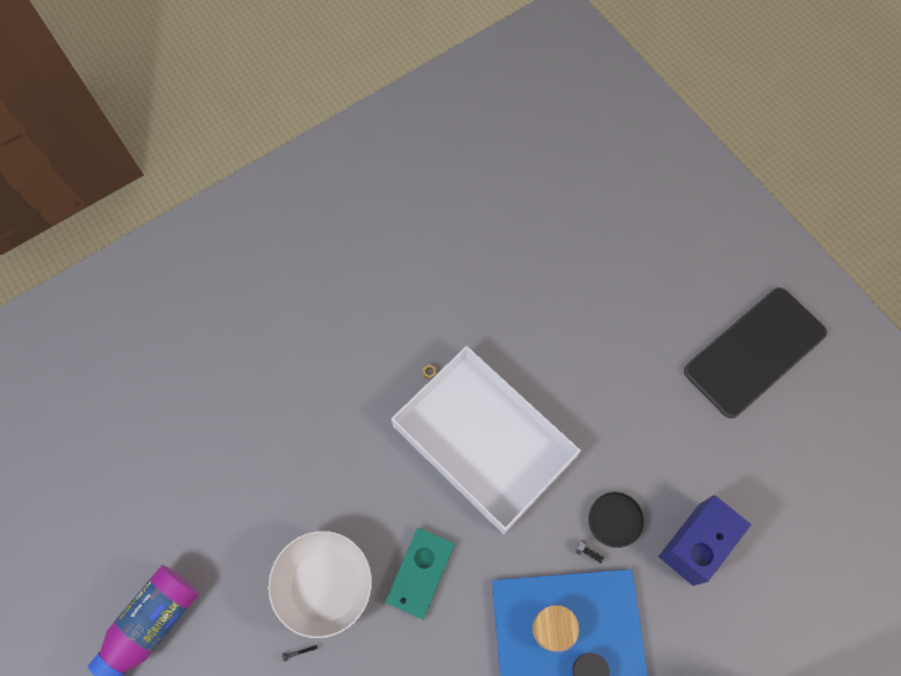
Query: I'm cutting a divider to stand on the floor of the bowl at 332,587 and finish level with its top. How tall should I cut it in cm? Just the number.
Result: 3.4
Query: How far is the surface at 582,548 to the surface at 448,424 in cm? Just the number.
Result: 17.5
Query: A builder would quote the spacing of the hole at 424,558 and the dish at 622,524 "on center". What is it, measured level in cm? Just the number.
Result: 18.6
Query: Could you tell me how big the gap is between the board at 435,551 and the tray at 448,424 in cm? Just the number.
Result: 3.9
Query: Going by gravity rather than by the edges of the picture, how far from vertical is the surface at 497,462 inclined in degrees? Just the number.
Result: 90
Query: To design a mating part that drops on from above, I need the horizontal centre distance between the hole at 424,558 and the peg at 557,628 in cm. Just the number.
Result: 13.4
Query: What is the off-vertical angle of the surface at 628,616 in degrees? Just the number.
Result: 90
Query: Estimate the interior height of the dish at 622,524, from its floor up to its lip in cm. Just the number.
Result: 0.7
